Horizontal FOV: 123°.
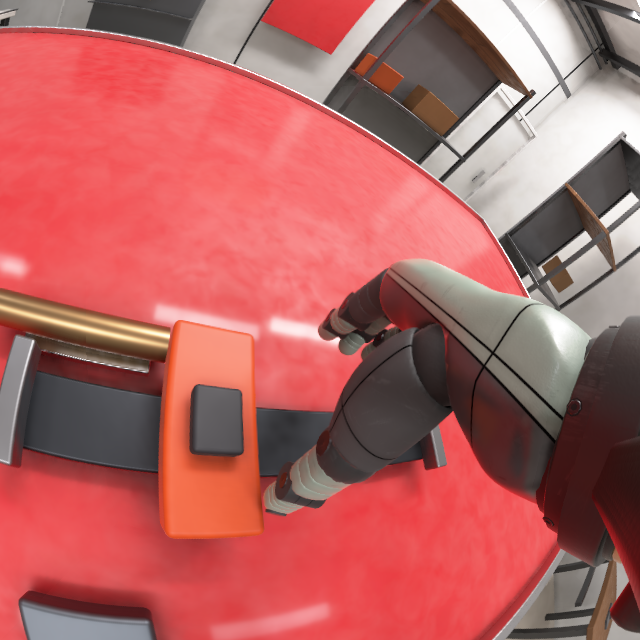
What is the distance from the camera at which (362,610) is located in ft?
0.633

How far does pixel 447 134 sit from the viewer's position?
2159 millimetres

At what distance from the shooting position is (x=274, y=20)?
1687mm

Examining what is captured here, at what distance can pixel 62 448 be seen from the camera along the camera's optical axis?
0.136m

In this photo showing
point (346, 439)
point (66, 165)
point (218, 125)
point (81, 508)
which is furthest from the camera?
point (218, 125)

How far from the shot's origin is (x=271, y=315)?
32.9 centimetres

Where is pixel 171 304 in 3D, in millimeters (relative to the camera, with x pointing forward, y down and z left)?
(266, -15, 145)

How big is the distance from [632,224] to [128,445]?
150.15 inches

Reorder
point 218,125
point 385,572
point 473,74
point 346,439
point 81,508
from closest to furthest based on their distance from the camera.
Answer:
point 346,439
point 81,508
point 385,572
point 218,125
point 473,74

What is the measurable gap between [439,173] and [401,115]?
1.053 meters

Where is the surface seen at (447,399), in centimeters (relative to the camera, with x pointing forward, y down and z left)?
(8.6, 2.5, -4.0)

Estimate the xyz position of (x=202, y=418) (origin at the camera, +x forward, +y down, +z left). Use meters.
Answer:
(0.148, 0.054, 0.064)

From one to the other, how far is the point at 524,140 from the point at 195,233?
377.1 cm

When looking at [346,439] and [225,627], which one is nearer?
[346,439]

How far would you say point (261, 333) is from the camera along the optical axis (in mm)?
310

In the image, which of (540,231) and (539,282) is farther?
(540,231)

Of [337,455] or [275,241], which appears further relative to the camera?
[275,241]

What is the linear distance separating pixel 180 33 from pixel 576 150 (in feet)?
14.525

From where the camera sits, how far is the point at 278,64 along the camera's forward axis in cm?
217.5

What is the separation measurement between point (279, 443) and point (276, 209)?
345 millimetres

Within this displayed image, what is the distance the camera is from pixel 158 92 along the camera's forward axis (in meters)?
0.454

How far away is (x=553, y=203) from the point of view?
1.741m

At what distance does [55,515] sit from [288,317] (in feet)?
1.002
